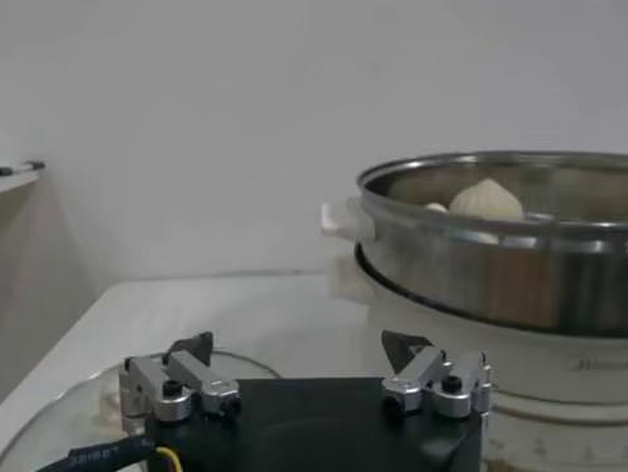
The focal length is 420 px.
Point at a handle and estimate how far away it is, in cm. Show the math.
Pixel: (347, 223)
Edges: (322, 219), (372, 219)
Span in pixels = 372 − 322 = 50 px
Actual span ≈ 4.4 cm
Distance from the camera = focal length × actual span / span in pixels = 420 × 4.4 / 50 = 37.0 cm
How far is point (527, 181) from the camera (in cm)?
46.7
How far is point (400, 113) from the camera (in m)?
0.647
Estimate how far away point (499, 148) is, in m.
0.655
